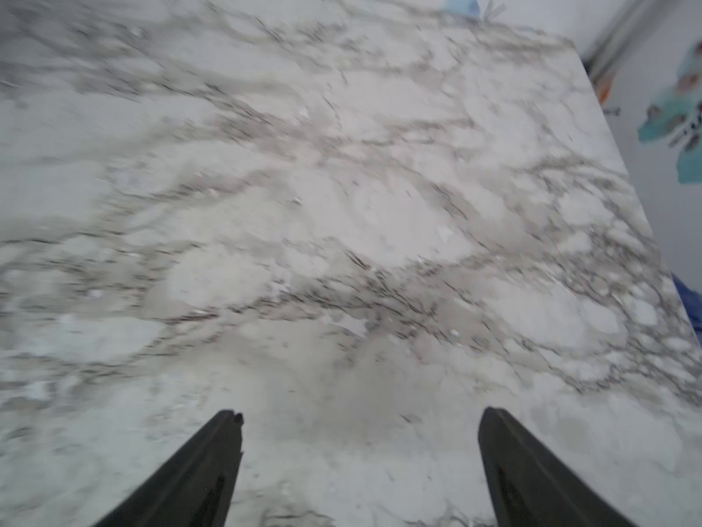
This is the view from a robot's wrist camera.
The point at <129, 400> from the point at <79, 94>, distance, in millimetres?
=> 240 millimetres
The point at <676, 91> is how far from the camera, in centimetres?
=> 34.1 centimetres
